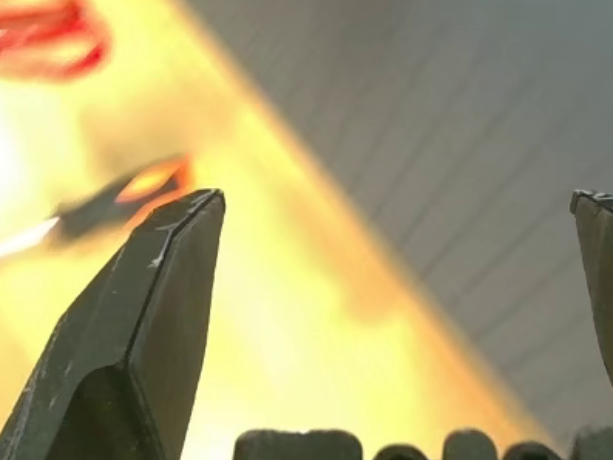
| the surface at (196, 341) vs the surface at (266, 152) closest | The surface at (196, 341). |
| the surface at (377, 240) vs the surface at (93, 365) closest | The surface at (93, 365). |
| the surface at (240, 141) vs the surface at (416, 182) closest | The surface at (416, 182). |
